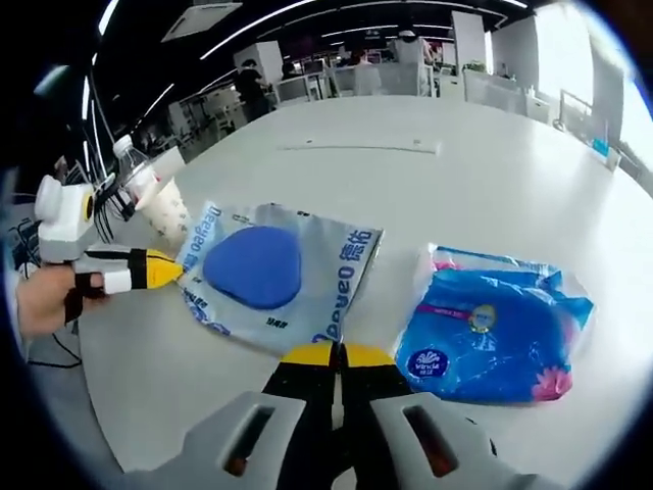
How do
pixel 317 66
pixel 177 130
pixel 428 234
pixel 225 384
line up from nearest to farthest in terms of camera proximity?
1. pixel 225 384
2. pixel 428 234
3. pixel 317 66
4. pixel 177 130

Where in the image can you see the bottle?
(131,168)

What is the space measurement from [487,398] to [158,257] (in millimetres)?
294

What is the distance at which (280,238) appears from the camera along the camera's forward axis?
0.594 ft

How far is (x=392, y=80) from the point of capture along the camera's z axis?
100.6 cm

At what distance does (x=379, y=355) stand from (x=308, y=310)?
58 mm

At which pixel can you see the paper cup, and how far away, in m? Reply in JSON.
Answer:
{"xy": [163, 212], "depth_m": 0.191}

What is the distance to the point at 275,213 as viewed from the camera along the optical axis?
8.02 inches

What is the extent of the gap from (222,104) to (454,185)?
17.096ft

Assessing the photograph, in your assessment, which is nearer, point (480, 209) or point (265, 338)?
point (265, 338)

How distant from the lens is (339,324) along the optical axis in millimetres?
127

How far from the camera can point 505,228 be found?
157 millimetres

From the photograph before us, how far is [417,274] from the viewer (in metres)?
0.148

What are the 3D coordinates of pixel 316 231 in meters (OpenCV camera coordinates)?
(-0.016, -0.014, 0.174)

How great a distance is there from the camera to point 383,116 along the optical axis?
44.2 cm

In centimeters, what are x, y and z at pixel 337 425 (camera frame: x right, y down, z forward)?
(0.0, 9.6, 8.7)

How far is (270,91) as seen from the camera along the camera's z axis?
258.0 cm

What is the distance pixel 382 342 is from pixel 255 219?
0.540 feet

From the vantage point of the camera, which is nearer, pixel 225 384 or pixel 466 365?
pixel 466 365
